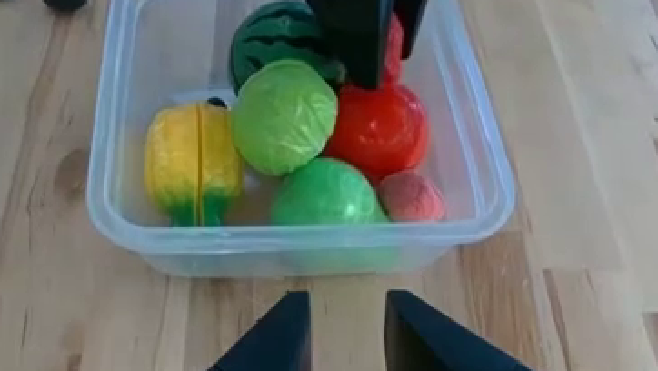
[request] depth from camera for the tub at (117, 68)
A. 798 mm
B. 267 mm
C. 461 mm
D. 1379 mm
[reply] B
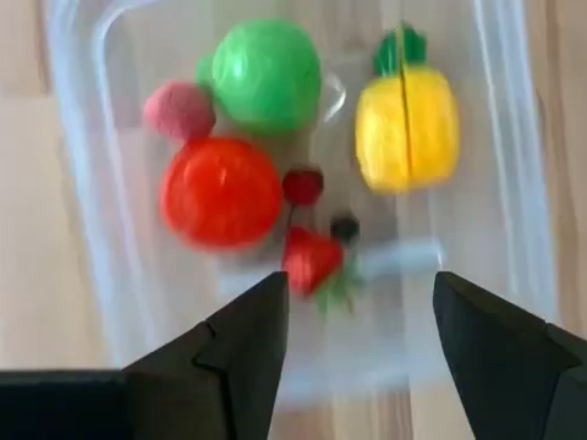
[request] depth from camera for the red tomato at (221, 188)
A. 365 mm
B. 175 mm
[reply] B
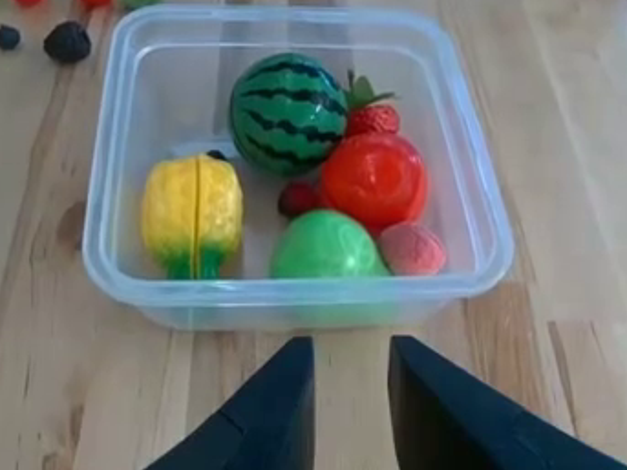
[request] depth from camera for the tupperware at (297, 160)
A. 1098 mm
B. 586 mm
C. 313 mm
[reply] C
